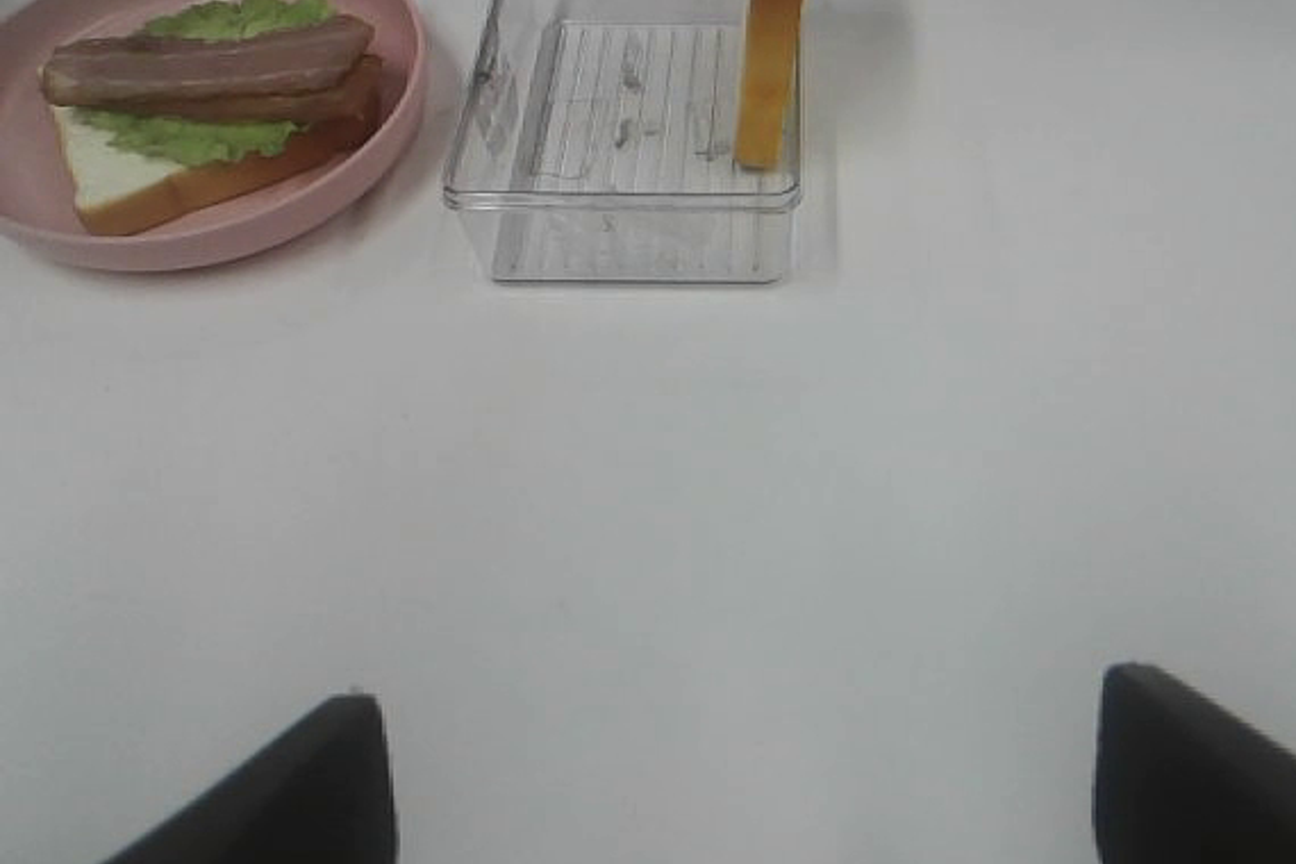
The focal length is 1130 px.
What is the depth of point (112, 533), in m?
0.387
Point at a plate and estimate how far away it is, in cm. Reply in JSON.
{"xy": [108, 3], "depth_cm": 53.6}
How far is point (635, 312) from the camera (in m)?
0.439
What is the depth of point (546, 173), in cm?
48.7
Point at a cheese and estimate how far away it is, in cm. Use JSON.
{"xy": [776, 89], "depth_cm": 44.7}
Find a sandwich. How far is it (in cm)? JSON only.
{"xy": [230, 96], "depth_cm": 46.1}
